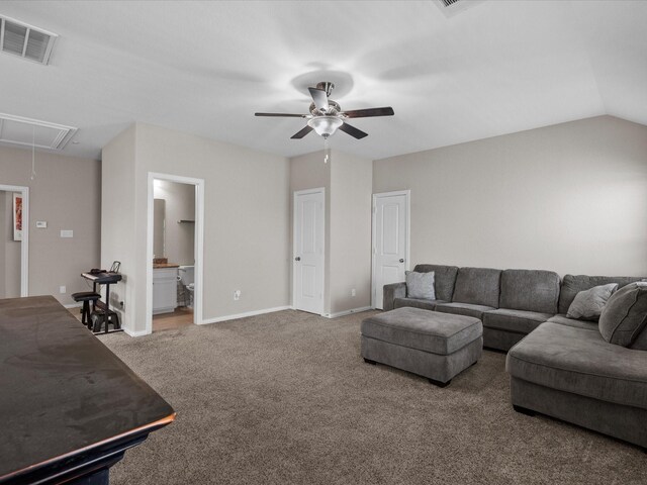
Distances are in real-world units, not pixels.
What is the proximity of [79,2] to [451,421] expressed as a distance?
3.61 metres

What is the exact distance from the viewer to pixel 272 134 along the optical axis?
4.83 m

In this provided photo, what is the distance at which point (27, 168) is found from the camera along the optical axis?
558 cm

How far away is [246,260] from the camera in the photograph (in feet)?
18.1

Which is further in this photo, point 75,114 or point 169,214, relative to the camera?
point 169,214

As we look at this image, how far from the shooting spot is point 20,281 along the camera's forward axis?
5.54m

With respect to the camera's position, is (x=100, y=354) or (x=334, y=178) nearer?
(x=100, y=354)

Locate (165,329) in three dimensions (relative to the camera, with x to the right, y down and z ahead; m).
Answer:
(-2.11, 1.17, 4.65)

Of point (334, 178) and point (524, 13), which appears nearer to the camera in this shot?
point (524, 13)

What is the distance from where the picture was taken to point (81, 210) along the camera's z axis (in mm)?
6090

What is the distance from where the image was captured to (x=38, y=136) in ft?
15.9

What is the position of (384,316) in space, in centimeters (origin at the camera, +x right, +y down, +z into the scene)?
(60, 73, 344)

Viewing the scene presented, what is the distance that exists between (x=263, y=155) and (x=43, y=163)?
11.8 ft

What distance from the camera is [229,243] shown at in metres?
5.32

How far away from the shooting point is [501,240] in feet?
15.6

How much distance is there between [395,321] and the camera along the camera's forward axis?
328 cm

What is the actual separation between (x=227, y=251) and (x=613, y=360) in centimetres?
455

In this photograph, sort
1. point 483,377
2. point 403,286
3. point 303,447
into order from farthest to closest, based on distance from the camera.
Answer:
point 403,286, point 483,377, point 303,447

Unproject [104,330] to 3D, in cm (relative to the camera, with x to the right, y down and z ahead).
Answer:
(-283, 114, 451)

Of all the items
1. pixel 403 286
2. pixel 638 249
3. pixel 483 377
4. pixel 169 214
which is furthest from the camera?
pixel 169 214

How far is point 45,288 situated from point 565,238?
7709mm

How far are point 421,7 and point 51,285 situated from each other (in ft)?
21.8

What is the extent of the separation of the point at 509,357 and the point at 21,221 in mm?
6954
